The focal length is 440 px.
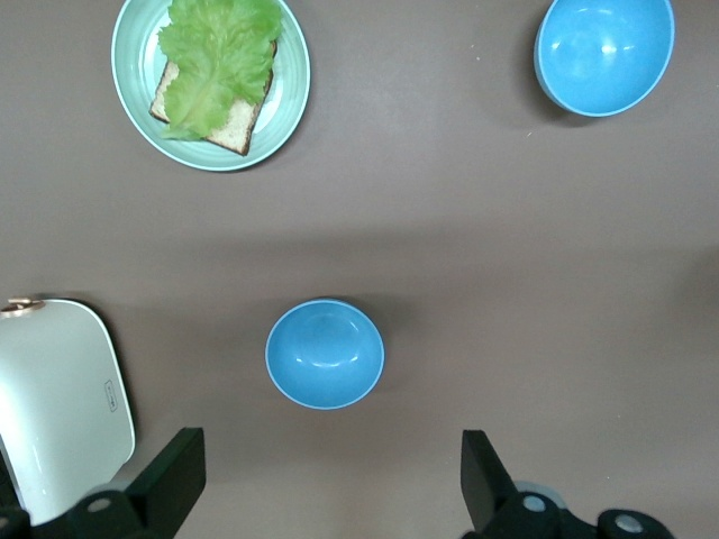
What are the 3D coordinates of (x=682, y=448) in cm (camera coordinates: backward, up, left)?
(-59.7, -24.1, -44.1)

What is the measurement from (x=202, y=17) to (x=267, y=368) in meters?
0.37

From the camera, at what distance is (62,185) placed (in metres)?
0.48

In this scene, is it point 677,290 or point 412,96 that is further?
point 677,290

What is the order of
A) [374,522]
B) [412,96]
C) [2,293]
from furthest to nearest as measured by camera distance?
[374,522]
[2,293]
[412,96]

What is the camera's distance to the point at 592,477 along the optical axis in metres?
0.61

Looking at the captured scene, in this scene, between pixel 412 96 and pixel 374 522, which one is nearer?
pixel 412 96

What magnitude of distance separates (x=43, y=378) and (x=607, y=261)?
24.52 inches

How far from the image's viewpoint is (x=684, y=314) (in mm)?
544

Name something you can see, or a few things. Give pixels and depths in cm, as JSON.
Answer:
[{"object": "blue bowl", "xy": [325, 354], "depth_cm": 54.4}]

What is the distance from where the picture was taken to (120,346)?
53.8cm

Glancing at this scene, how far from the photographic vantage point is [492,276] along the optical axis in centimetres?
52.4

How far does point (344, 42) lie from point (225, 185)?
200 mm

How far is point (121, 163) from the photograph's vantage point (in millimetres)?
479

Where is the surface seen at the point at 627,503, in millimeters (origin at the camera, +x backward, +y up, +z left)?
(-619, -329, -379)

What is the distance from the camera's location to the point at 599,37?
1.475ft

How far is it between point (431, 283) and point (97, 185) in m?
0.40

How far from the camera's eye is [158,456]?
0.421ft
